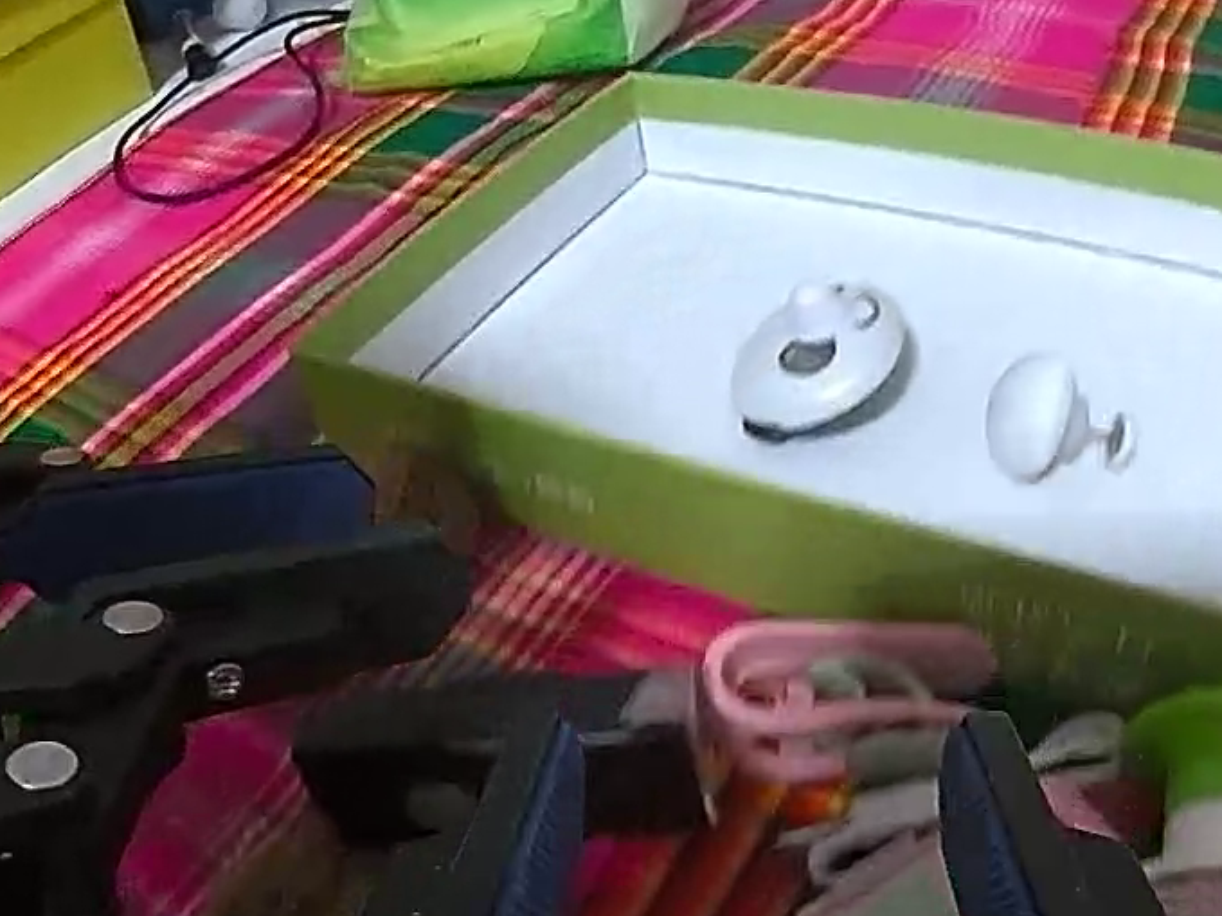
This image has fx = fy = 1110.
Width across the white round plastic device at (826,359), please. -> 4 centimetres
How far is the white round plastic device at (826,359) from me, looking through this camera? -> 23 centimetres
